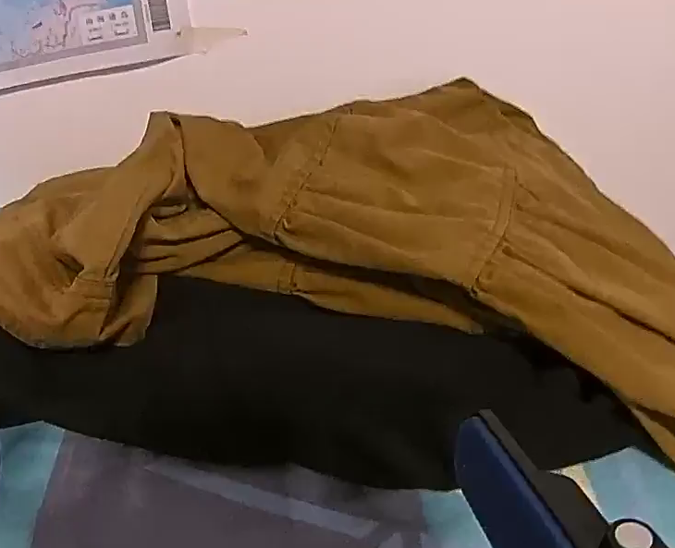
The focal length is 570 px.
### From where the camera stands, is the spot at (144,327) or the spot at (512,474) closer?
spot at (512,474)

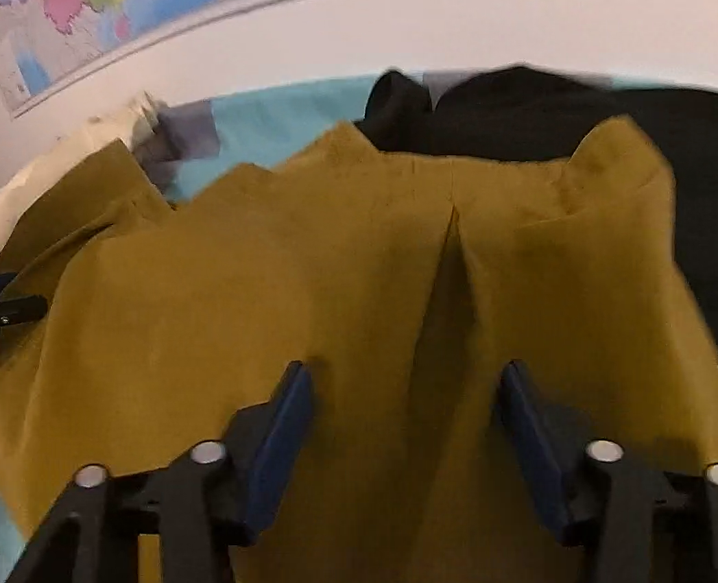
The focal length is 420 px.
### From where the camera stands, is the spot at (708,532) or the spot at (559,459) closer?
spot at (708,532)

